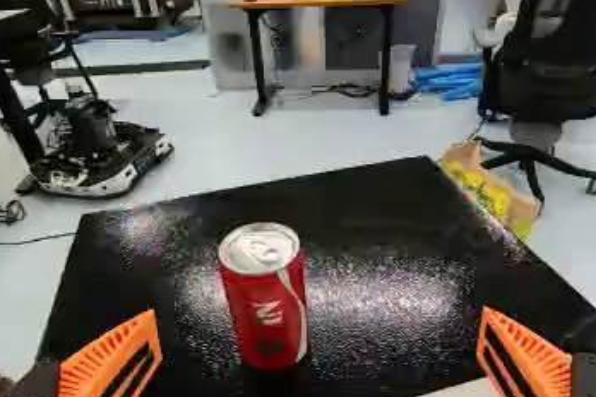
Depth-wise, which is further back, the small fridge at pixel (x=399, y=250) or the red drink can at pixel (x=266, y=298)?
The small fridge.
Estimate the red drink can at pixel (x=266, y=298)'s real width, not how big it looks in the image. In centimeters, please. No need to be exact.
5 cm.
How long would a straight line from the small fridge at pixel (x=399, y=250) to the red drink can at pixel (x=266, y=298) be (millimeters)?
198 mm.
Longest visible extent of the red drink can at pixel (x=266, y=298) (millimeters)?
110 mm.
